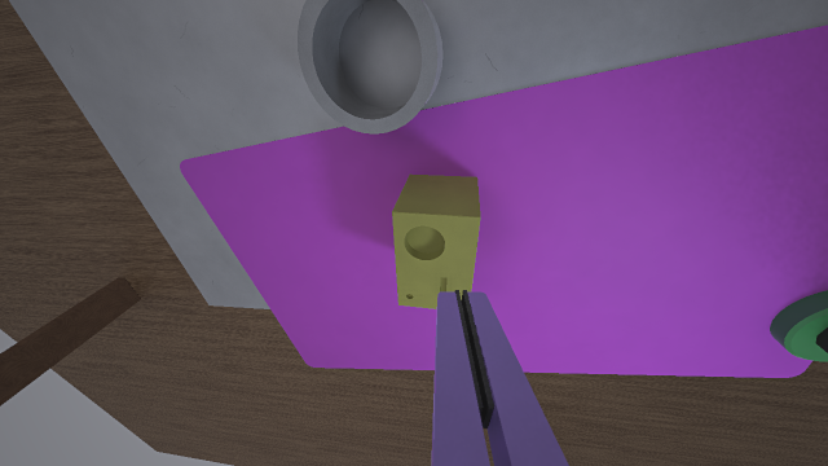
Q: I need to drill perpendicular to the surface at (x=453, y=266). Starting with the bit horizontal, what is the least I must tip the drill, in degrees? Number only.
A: 90
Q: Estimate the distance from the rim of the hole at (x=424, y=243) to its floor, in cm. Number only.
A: 1
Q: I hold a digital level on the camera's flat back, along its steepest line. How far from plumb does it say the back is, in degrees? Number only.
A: 56
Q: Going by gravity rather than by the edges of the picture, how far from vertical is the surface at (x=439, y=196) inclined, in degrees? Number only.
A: 0
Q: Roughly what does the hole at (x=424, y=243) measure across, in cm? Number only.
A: 3
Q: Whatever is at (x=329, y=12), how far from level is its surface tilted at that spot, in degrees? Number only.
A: 89
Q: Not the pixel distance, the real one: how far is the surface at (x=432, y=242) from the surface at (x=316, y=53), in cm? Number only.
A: 16
